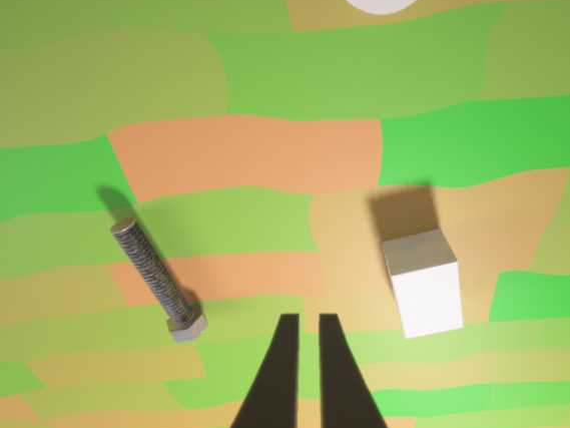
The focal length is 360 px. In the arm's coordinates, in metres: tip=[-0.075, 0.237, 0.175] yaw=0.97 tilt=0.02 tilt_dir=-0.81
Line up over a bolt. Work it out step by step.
Bolt: at (160, 282)
Going straight down, the gripper lands at: (310, 138)
Offset right in the image ≈ -0.124 m
Offset up in the image ≈ -0.116 m
Image right, in the arm's axes = (cos(yaw), sin(yaw)) = (cos(0.97), sin(0.97)) = (0.565, 0.825)
Image up, in the arm's axes = (-sin(yaw), cos(yaw)) = (-0.825, 0.565)
Move = offset right × image right + offset up × image up = -0.124 × (0.565, 0.825) + (-0.116) × (-0.825, 0.565) = (0.026, -0.168) m
New position = tip + move = (-0.075, 0.237) + (0.026, -0.168) = (-0.049, 0.069) m
Length of the move = √(0.026² + (-0.168)²) = 0.170 m
Lined up before moving (within 0.02 m)? 0.170 ≥ 0.02, so no
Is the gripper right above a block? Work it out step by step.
Block: at (425, 283)
Going straight down, the gripper lands at: (310, 138)
Offset right in the image ≈ 0.088 m
Offset up in the image ≈ -0.097 m
Image right, in the arm's axes = (cos(yaw), sin(yaw)) = (cos(0.97), sin(0.97)) = (0.565, 0.825)
Image up, in the arm's axes = (-sin(yaw), cos(yaw)) = (-0.825, 0.565)
Move = offset right × image right + offset up × image up = 0.088 × (0.565, 0.825) + (-0.097) × (-0.825, 0.565) = (0.130, 0.018) m
New position = tip + move = (-0.075, 0.237) + (0.130, 0.018) = (0.055, 0.255) m
Length of the move = √(0.130² + 0.018²) = 0.131 m
Lined up (within 0.02 m)? 0.131 ≥ 0.02, so no
